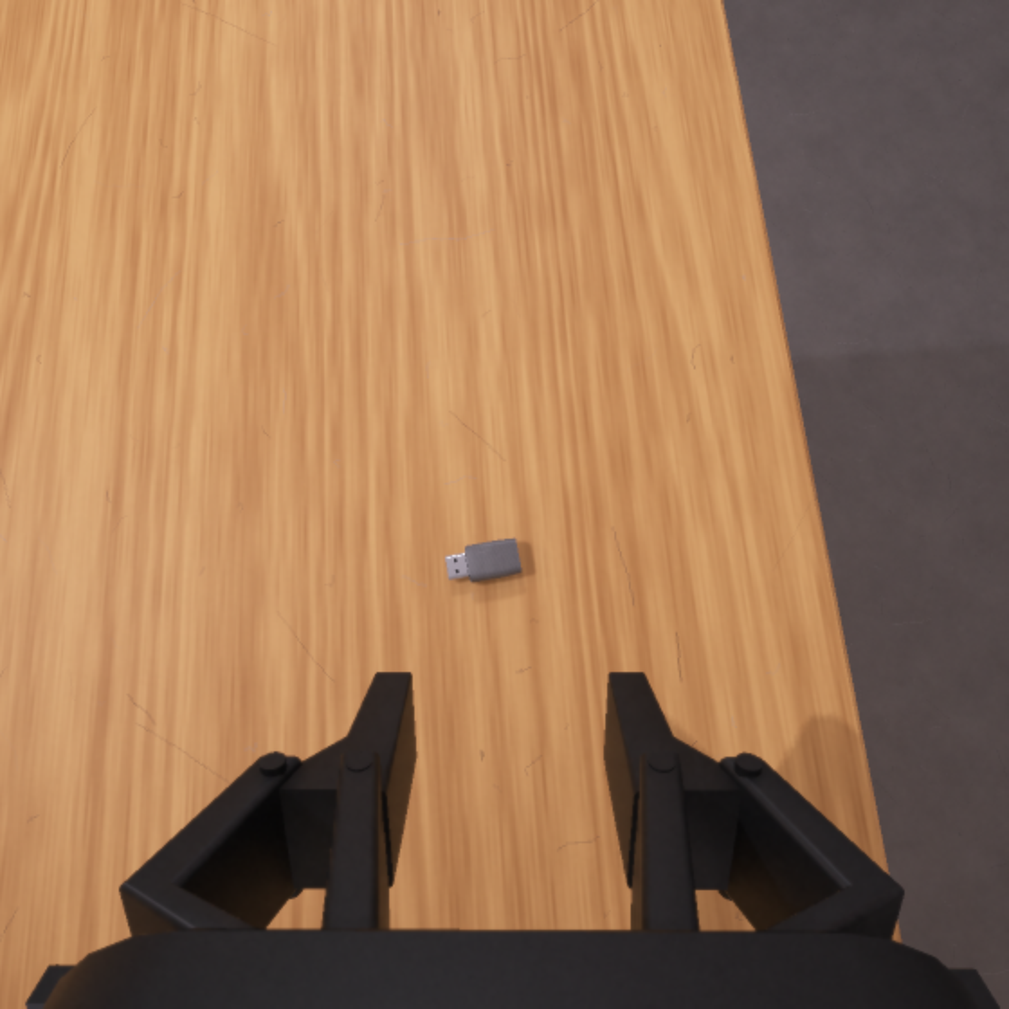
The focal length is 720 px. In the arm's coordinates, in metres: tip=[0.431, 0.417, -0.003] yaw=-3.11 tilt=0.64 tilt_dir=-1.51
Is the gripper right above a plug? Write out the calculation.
Plug: pixel (485, 561)
Going straight down, the gripper lands at: (515, 711)
Offset right in the picture ≈ -0.010 m
Offset up in the picture ≈ 0.047 m
Picture right, in the arm's axes = (cos(yaw), sin(yaw)) = (cos(-3.11), sin(-3.11)) = (-1.000, -0.032)
Picture up, in the arm's axes = (-sin(yaw), cos(yaw)) = (0.032, -1.000)
Move = offset right × picture right + offset up × picture up = -0.010 × (-1.000, -0.032) + 0.047 × (0.032, -1.000) = (0.012, -0.047) m
Goal = tip + move = (0.431, 0.417) + (0.012, -0.047) = (0.443, 0.370) m
Length of the move = √(0.012² + (-0.047)²) = 0.049 m
Lined up (within 0.02 m)? 0.049 ≥ 0.02, so no
